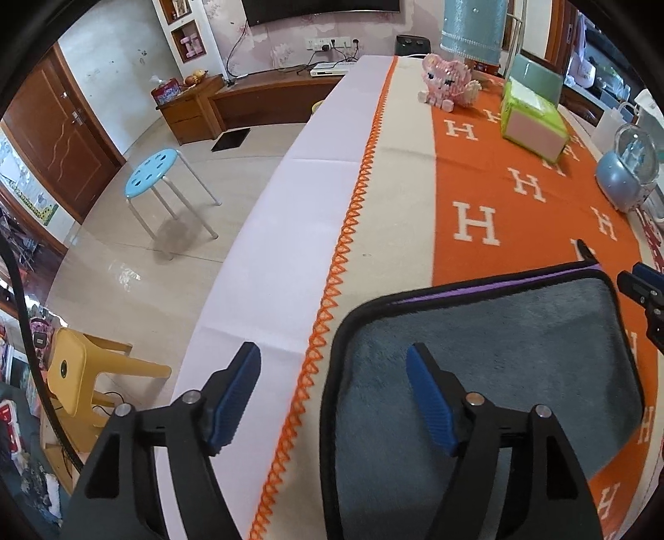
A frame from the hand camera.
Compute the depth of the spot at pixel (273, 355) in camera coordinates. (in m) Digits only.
0.170
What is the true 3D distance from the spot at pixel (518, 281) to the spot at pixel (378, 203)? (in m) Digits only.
0.139
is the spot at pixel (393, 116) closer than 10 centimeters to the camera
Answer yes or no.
No.
